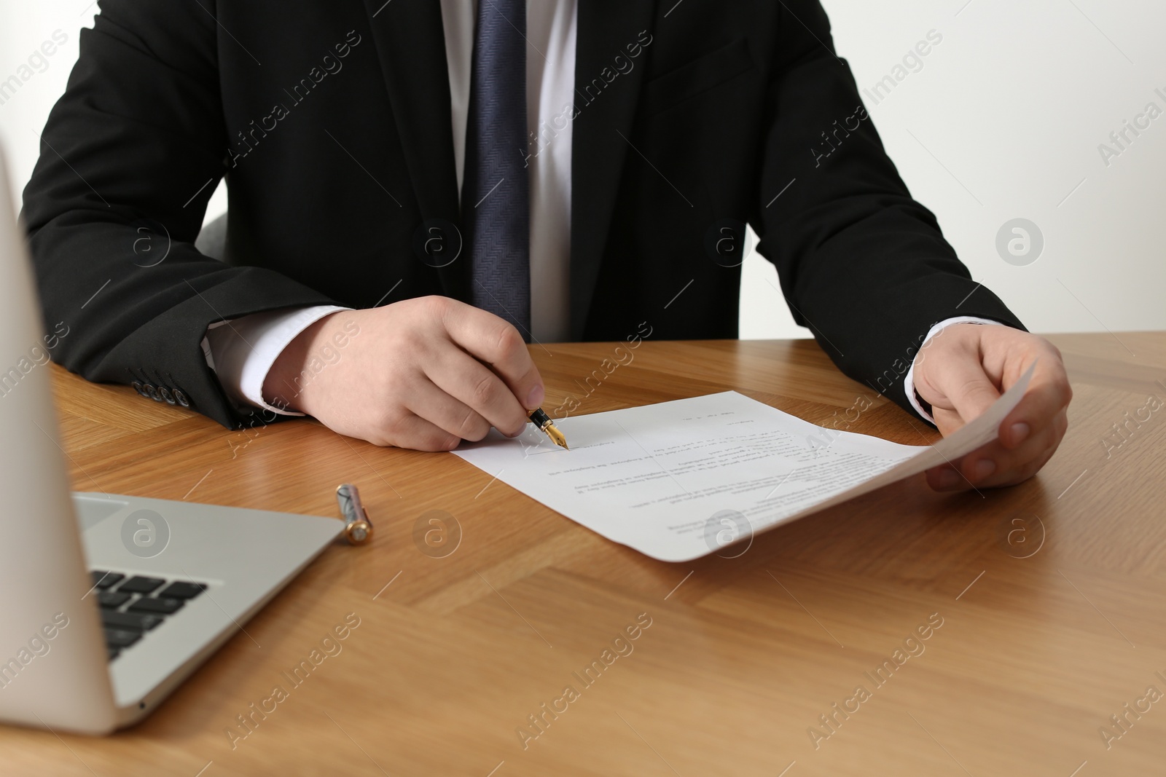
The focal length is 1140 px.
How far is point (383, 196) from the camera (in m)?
0.862
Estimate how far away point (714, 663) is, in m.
0.399
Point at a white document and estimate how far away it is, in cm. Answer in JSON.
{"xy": [710, 471], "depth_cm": 54.3}
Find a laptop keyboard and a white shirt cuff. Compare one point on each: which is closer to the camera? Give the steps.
Laptop keyboard: pixel (138, 605), depth ≈ 38.3 cm
White shirt cuff: pixel (256, 349), depth ≈ 62.2 cm
Compare the depths: 38.3 < 62.2
Closer: laptop keyboard
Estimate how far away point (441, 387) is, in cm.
56.3
